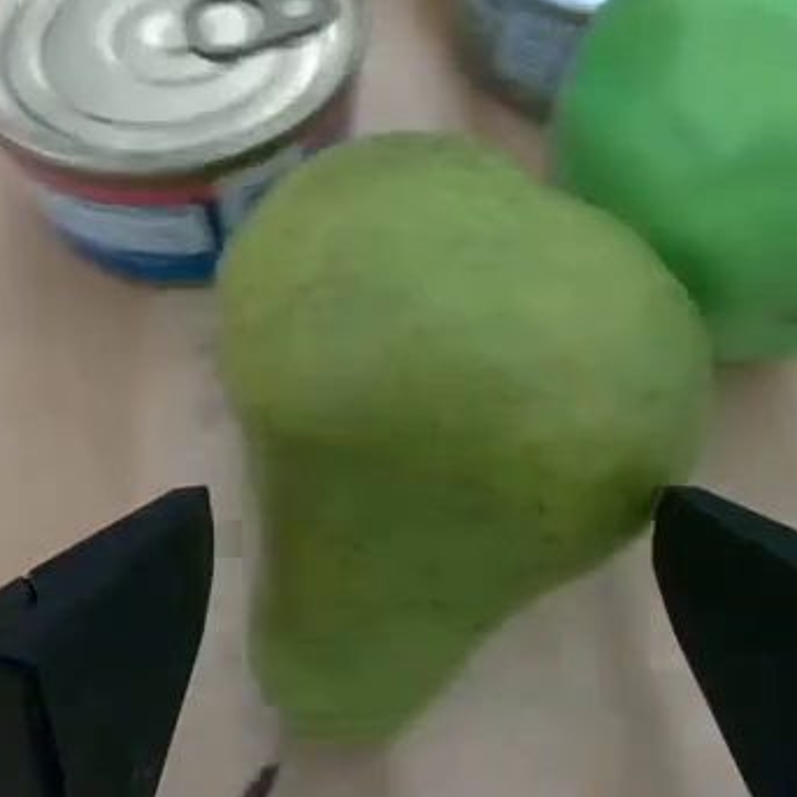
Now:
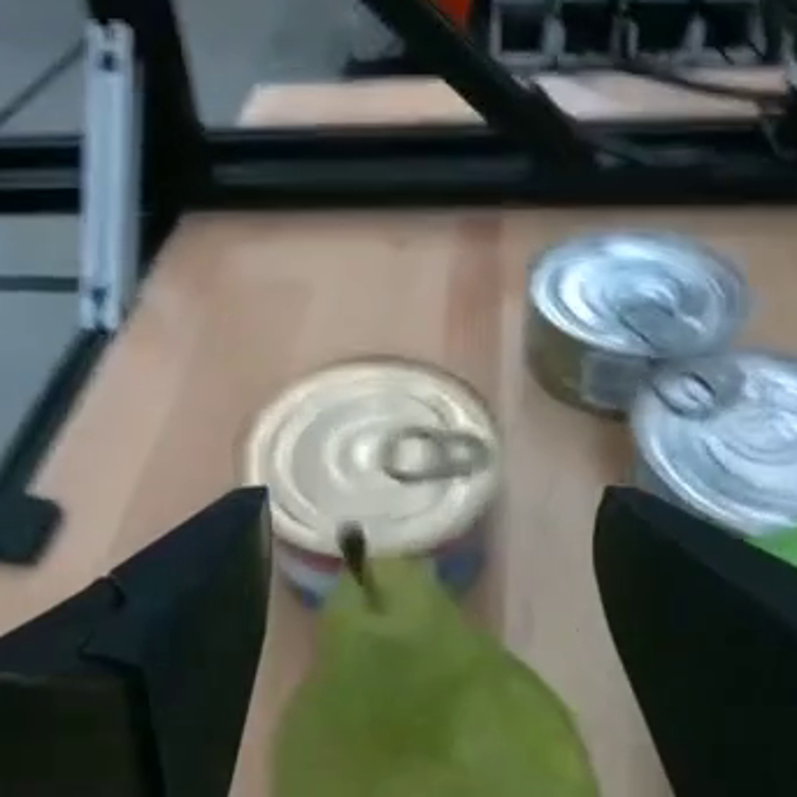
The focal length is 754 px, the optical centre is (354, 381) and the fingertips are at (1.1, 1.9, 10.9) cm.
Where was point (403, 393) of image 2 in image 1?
out of view
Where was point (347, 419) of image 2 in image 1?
out of view
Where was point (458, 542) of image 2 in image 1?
[323, 113]
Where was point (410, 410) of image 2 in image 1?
out of view
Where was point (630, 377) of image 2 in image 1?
out of view
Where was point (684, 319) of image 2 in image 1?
out of view
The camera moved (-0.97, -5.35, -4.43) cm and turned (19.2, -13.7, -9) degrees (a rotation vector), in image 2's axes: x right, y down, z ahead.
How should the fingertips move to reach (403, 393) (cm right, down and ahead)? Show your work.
Match in image 1: out of view, so can't triangulate
Depth by eye ≈ 25.3 cm
Right of the camera = (x - centre x) · depth / focal length = (403 - 354) · 25.3 / 754 = 1.6 cm
Down from the camera = (y - centre y) · depth / focal length = (393 - 381) · 25.3 / 754 = 0.4 cm
From the fingertips = (right, down, depth) - fingertips = (1.6, 0.4, 25.3) - (1.1, 1.9, 10.9) = (0.5, -1.5, 14.4) cm
Between the fingers? no
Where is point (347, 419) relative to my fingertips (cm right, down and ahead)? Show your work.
Match in image 1: out of view, so can't triangulate
Depth by eye ≈ 24.8 cm
Right of the camera = (x - centre x) · depth / focal length = (347 - 354) · 24.8 / 754 = -0.2 cm
Down from the camera = (y - centre y) · depth / focal length = (419 - 381) · 24.8 / 754 = 1.2 cm
From the fingertips = (right, down, depth) - fingertips = (-0.2, 1.2, 24.8) - (1.1, 1.9, 10.9) = (-1.3, -0.7, 13.9) cm
Between the fingers? no
